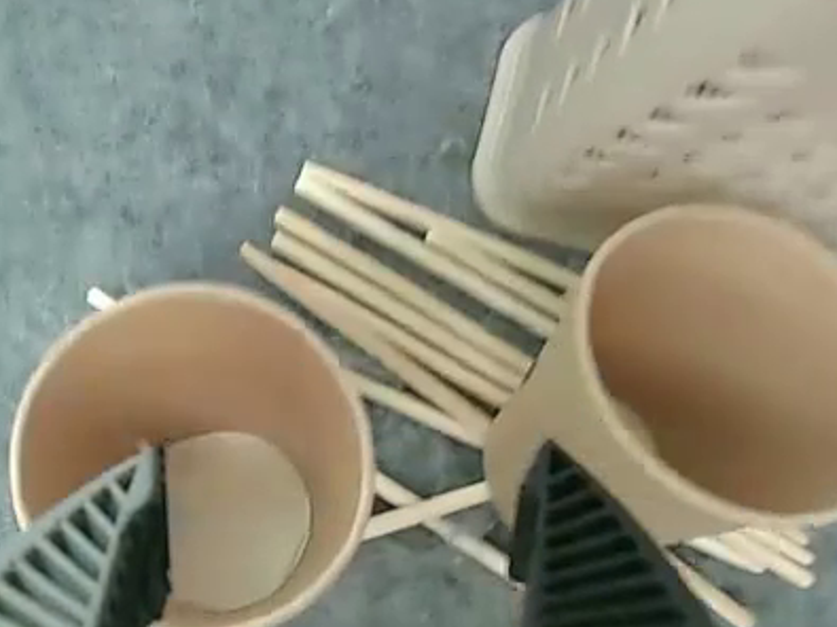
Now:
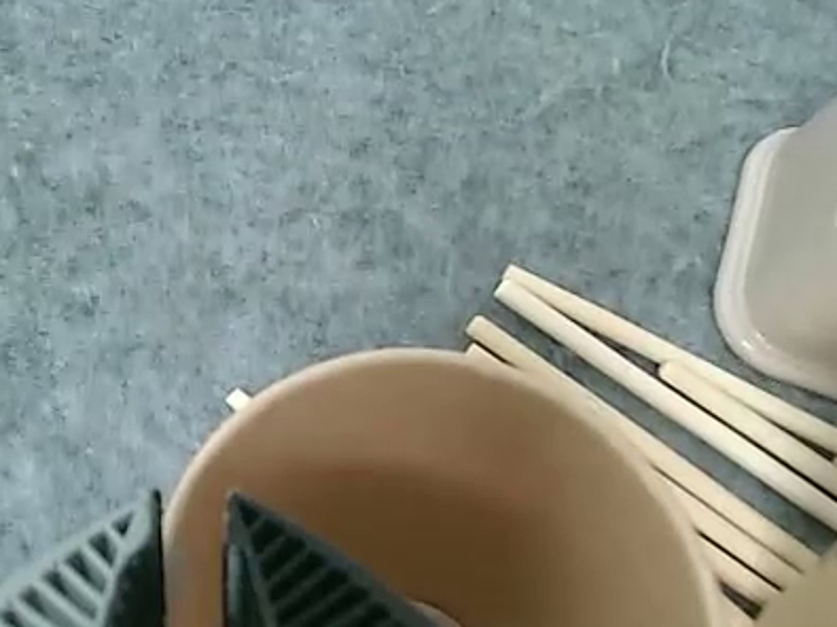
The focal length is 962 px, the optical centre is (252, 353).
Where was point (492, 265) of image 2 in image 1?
[294, 163]
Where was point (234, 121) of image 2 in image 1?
[71, 62]
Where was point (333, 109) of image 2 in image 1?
[154, 39]
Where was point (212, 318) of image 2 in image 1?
[70, 233]
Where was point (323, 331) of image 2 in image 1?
[159, 234]
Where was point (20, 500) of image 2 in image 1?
out of view
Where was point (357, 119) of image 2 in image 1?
[175, 46]
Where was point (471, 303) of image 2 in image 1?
[276, 198]
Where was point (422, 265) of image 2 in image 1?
[236, 170]
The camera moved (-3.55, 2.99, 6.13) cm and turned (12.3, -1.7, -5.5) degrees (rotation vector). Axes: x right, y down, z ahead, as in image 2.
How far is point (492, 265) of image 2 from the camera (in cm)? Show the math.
Same point in image 1: (294, 163)
Lens distortion: small
Without the rotation = (294, 163) rotated by (-12.3, 1.7, 5.5) degrees = (330, 378)
Disparity in x = 330 - 492 = -162 px
Pixels from centre = 330 - 252 = 78 px
Depth = (focal length · move right - pixels from centre · move ahead) / disparity = (962 · (-3.55) - 78 · 6.13) / (-162) = (-3415.1 - 478.14) / (-162) = -3893.24 / (-162) = 24.0 cm
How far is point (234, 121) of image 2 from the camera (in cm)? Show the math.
Same point in image 1: (71, 62)
Lens distortion: small
Without the rotation = (71, 62) rotated by (-12.3, 1.7, 5.5) degrees = (125, 264)
Disparity in y = 264 - 121 = 143 px
Pixels from centre = 264 - 353 = -89 px
Depth = (focal length · move down - pixels from centre · move ahead) / disparity = (962 · 2.99 - (-89) · 6.13) / 143 = (2876.38 - (-545.57)) / 143 = 3421.95 / 143 = 23.9 cm
